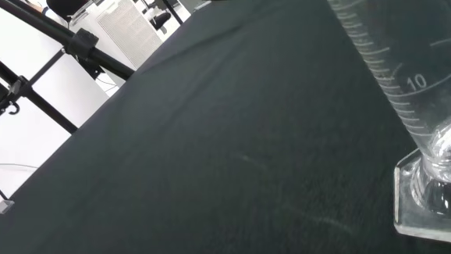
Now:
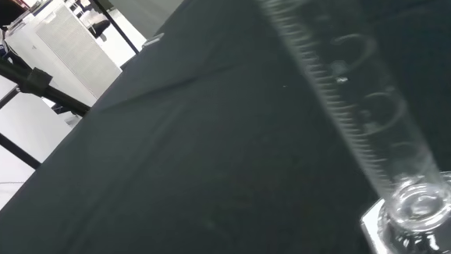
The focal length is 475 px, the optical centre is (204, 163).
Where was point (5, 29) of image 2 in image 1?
[69, 19]
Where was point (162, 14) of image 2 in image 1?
hidden
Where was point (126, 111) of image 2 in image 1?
[168, 68]
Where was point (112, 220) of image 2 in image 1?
[140, 166]
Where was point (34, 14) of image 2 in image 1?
[97, 4]
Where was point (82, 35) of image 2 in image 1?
[142, 26]
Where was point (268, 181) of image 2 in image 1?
[317, 108]
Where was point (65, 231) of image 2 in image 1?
[92, 182]
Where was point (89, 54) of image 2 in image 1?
[149, 44]
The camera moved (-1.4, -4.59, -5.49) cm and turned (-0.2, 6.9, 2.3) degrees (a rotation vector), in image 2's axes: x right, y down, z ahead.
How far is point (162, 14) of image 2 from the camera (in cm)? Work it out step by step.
In image 1: hidden, so can't triangulate
Depth by eye ~ 224.9 cm
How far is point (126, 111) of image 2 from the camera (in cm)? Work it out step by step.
In image 1: (168, 68)
Lens distortion: small
Corrected for the turn = (168, 68) rotated by (0.2, -6.9, -2.3) degrees = (106, 67)
Parallax in y = 67 - 111 = -44 px
Pixels from centre = 67 - 163 = -96 px
Depth = (focal length * move down - pixels from centre * move ahead) / parallax = (475 * (-4.59) - (-96) * (-5.49)) / (-44) = (-2180.25 - 527.04) / (-44) = -2707.29 / (-44) = 61.5 cm
